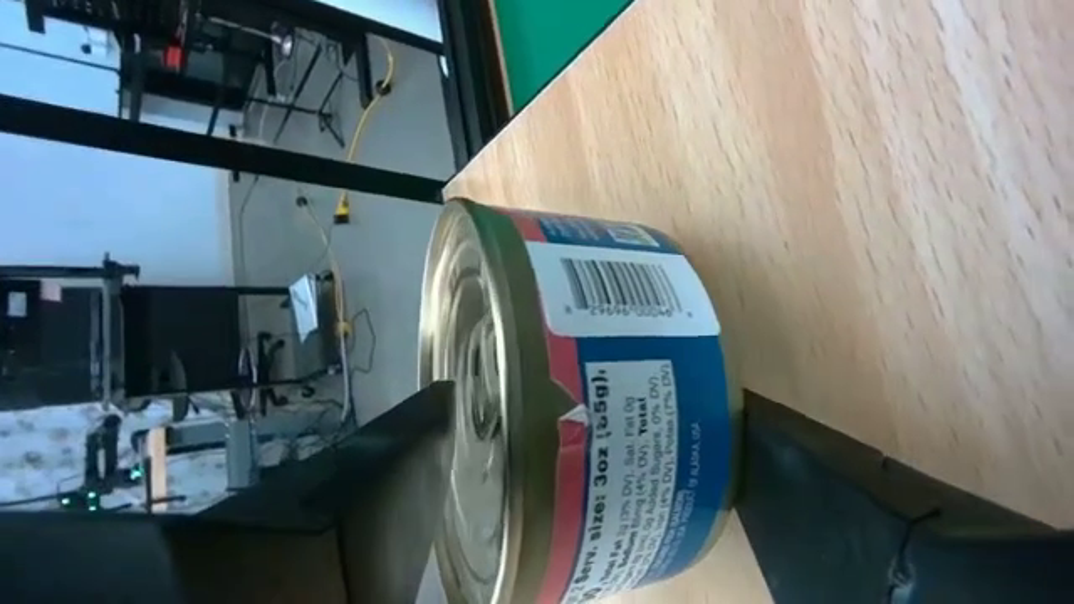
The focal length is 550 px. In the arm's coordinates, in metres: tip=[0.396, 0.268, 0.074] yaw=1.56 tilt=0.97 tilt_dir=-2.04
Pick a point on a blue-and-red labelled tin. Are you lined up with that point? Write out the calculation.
Blue-and-red labelled tin: at (579, 421)
Going straight down, the gripper lands at: (592, 402)
Offset right in the picture ≈ 0.018 m, ignoring height (the point only appears left of the landing spot because of the viewpoint)
Offset up in the picture ≈ 0.001 m
Picture right, in the arm's axes = (cos(yaw), sin(yaw)) = (cos(1.56), sin(1.56)) = (0.011, 1.000)
Picture up, in the arm's axes = (-sin(yaw), cos(yaw)) = (-1.000, 0.011)
Move = offset right · picture right + offset up · picture up = 0.018 · (0.011, 1.000) + 0.001 · (-1.000, 0.011) = (-0.001, 0.018) m
Goal = tip + move = (0.396, 0.268) + (-0.001, 0.018) = (0.395, 0.286) m
Length of the move = √((-0.001)² + 0.018²) = 0.018 m
Lined up (within 0.02 m)? 0.018 < 0.02, so yes
